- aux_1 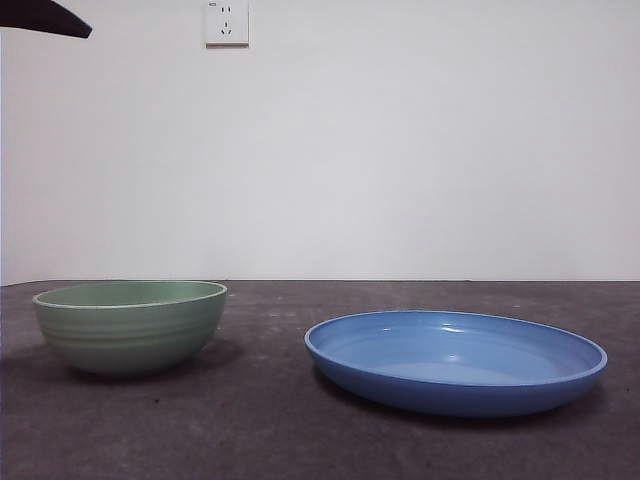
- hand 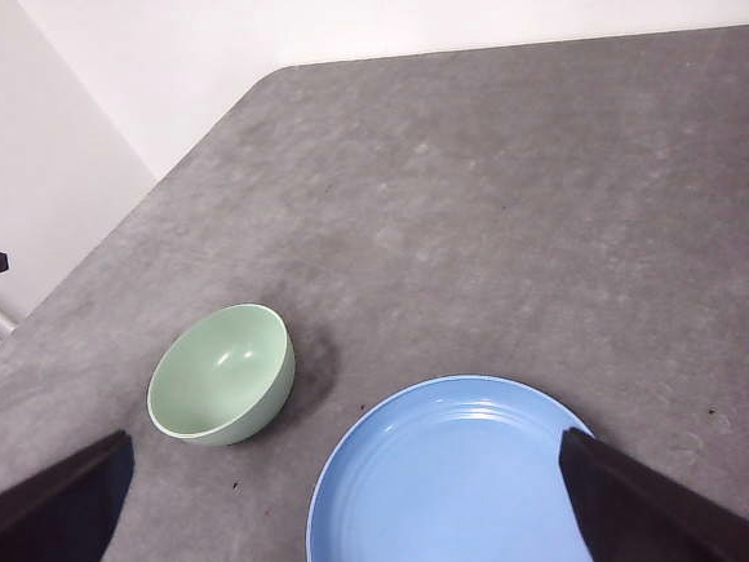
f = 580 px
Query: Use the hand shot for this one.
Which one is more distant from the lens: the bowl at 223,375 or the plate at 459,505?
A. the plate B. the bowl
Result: B.
